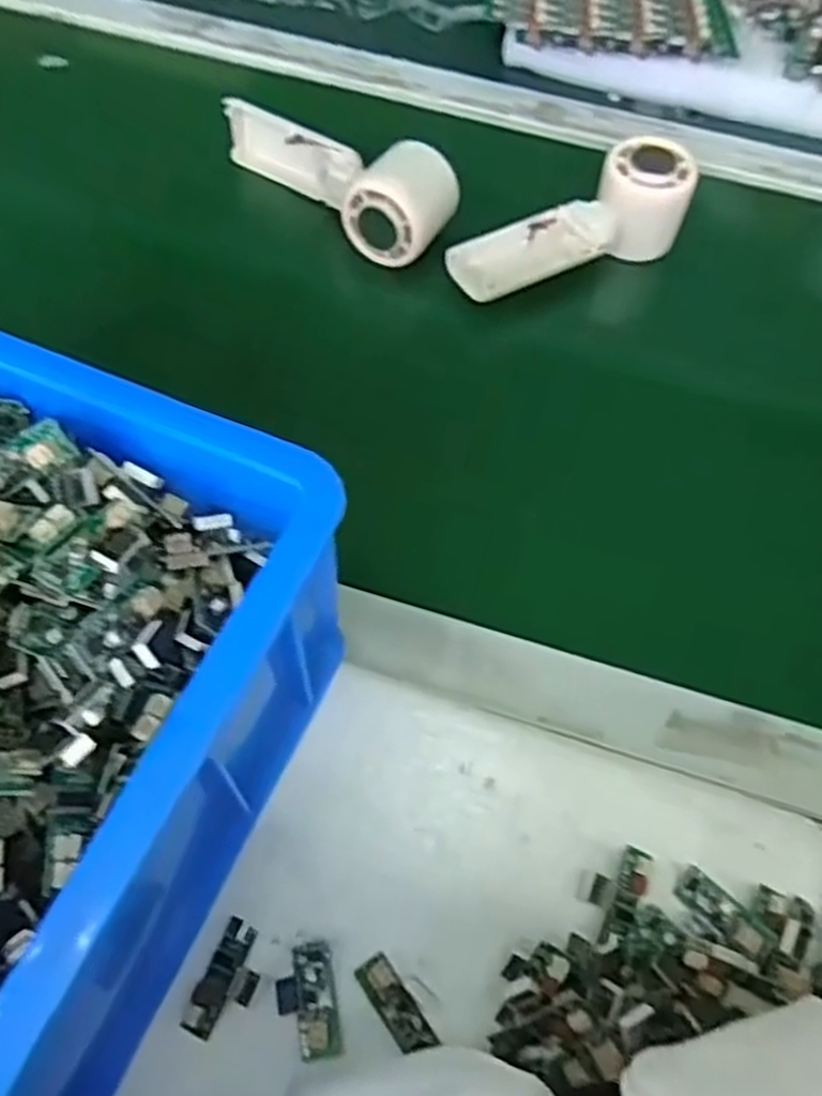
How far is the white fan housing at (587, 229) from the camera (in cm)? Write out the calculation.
Edge pixels: (473, 302), (696, 163)
Actual span ≈ 16.3 cm
Span in the image = √((696 − 473)² + (302 − 163)²) = 263 px
Focal length ≈ 820 px
Distance from the camera = focal length × actual span / span in the image = 820 × 16.3 / 263 = 50.8 cm
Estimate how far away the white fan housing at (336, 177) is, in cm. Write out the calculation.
Edge pixels: (222, 100), (427, 249)
Actual span ≈ 16.3 cm
Span in the image = √((427 − 222)² + (249 − 100)²) = 253 px
Distance from the camera = focal length × actual span / span in the image = 820 × 16.3 / 253 = 52.8 cm
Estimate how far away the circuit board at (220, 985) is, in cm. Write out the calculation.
Edge pixels: (255, 928), (198, 1039)
Actual span ≈ 4.5 cm
Span in the image = √((255 − 198)² + (1039 − 928)²) = 125 px
Distance from the camera = focal length × actual span / span in the image = 820 × 4.5 / 125 = 29.5 cm
